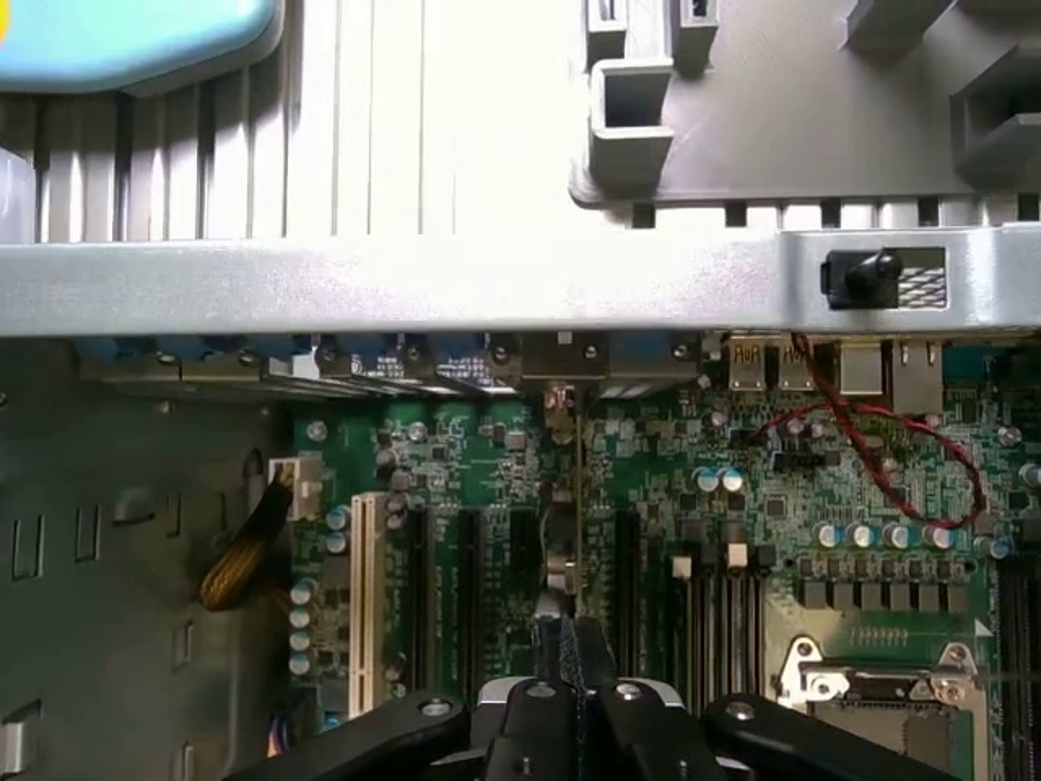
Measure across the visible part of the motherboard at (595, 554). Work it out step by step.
Actual size ≈ 28.2 cm
Edges: (293, 547), (1021, 565)
Size in the image = √((1021 − 293)² + (565 − 547)²) = 728 px
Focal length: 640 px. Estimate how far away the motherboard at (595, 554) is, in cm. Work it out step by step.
Distance from the camera = focal length × actual size ÷ size in the image = 640 × 28.2 ÷ 728 = 24.8 cm
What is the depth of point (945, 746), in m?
0.238
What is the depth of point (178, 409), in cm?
19.8
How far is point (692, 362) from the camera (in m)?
0.146
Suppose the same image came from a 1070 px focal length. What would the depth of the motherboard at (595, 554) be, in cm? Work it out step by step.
Distance from the camera = focal length × actual size ÷ size in the image = 1070 × 28.2 ÷ 728 = 41.4 cm
